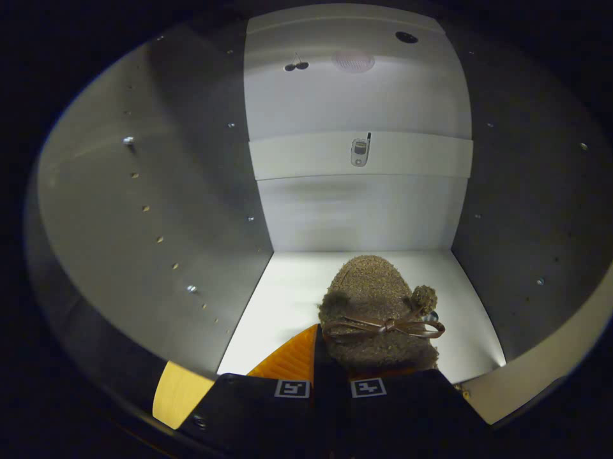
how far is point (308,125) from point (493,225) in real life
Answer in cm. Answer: About 31.7 cm apart.
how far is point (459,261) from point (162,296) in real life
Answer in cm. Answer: About 42.6 cm apart.
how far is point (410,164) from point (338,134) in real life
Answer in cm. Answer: About 12.1 cm apart.
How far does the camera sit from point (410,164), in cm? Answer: About 27.6 cm from the camera.
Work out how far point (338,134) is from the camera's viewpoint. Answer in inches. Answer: The depth is 10.8 in.
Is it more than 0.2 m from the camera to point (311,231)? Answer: Yes
